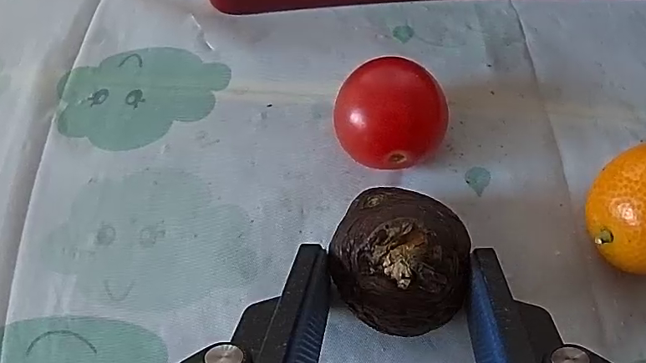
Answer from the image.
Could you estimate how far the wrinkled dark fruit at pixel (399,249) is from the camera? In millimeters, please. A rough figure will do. It's 110 millimetres away.
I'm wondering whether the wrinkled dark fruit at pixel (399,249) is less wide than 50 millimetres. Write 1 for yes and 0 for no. 1
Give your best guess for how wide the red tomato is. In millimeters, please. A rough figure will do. Roughly 30 millimetres.
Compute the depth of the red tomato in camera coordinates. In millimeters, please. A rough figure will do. 130 millimetres or so.
